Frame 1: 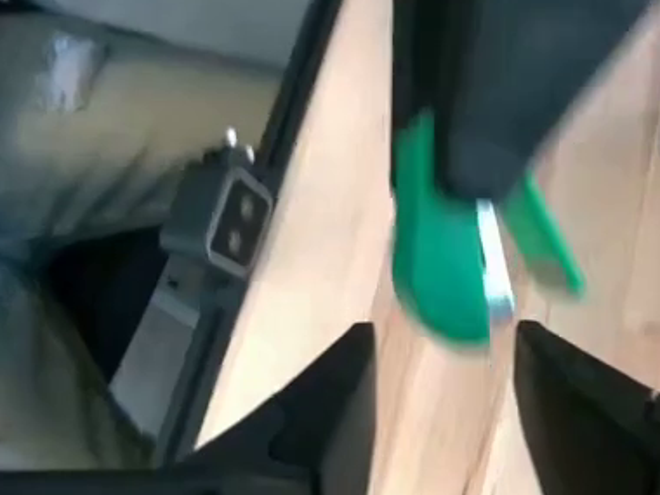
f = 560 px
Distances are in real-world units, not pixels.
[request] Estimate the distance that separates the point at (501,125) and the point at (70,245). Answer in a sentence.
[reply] Taking depth into account, the point at (501,125) and the point at (70,245) are 66.7 cm apart.
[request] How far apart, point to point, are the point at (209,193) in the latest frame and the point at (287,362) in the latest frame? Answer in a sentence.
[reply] The Euclidean distance from the point at (209,193) in the latest frame to the point at (287,362) in the latest frame measures 9.1 cm.
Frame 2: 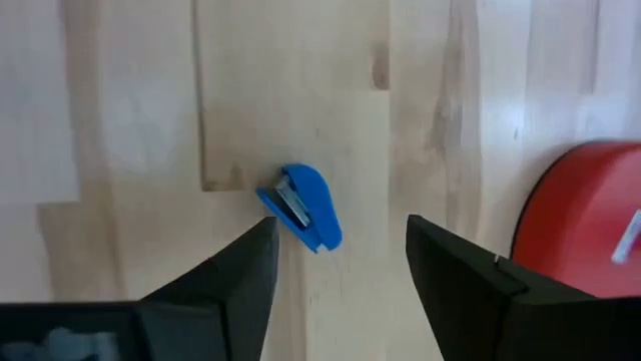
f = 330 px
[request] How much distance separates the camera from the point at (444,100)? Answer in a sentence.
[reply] In camera coordinates, the point at (444,100) has a depth of 16.7 cm.
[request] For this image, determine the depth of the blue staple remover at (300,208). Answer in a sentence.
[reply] The blue staple remover at (300,208) appears at a camera distance of 13.2 cm.
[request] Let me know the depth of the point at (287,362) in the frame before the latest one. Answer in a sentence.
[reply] The point at (287,362) in the frame before the latest one lies at roughly 28.8 cm from the camera.
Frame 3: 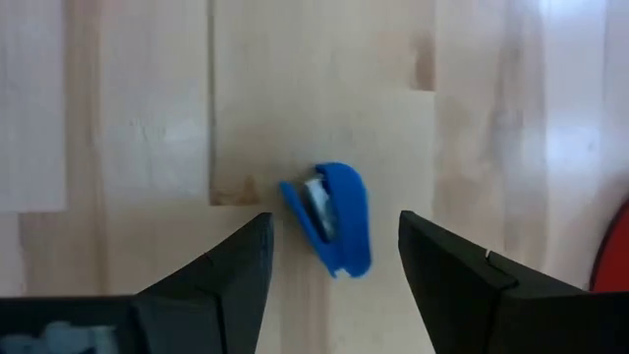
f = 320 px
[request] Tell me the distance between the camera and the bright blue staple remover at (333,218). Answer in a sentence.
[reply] By my estimate, the bright blue staple remover at (333,218) is 10.9 cm from the camera.
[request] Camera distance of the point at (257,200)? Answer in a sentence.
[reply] The distance from the camera to the point at (257,200) is 11.3 cm.
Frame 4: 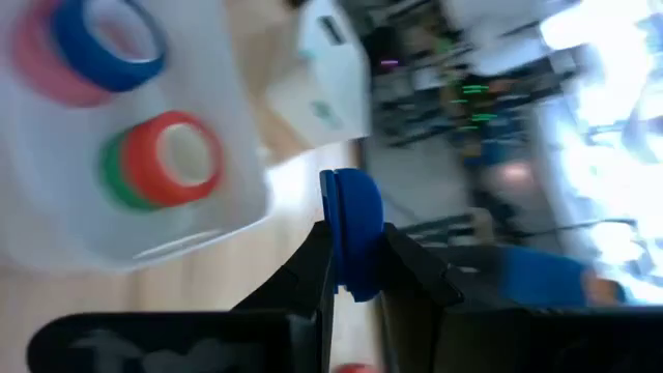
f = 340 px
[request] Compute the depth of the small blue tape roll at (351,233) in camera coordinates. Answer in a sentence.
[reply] The small blue tape roll at (351,233) has a depth from the camera of 9.6 cm.
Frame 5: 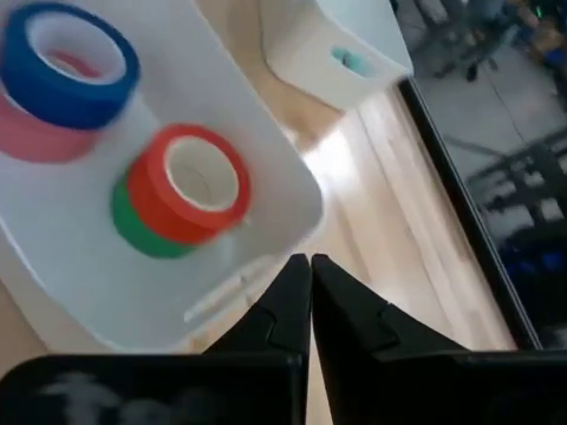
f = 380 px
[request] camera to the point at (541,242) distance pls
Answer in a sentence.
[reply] In this image, the depth of the point at (541,242) is roughly 233.4 cm.
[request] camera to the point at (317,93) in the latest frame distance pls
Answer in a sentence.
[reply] From where the picture was taken, the point at (317,93) in the latest frame is about 40.1 cm away.
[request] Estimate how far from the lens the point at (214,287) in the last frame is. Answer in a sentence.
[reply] The distance from the camera to the point at (214,287) in the last frame is 23.4 cm.
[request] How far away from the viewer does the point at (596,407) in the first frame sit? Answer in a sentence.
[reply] The photo places the point at (596,407) in the first frame at a depth of 6.7 cm.
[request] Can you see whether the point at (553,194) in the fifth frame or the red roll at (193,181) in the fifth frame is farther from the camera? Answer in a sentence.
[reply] For the point at (553,194) in the fifth frame versus the red roll at (193,181) in the fifth frame, the deeper object is the point at (553,194) in the fifth frame.
